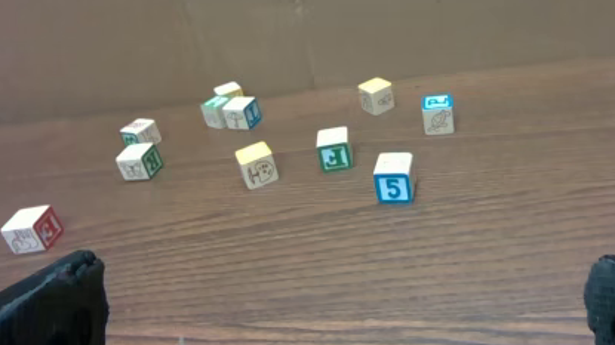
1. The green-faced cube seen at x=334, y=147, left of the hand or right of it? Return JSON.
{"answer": "left"}
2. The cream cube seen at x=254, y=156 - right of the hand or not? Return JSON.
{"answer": false}
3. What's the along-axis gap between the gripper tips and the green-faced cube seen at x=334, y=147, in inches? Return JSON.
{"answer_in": 12.7}
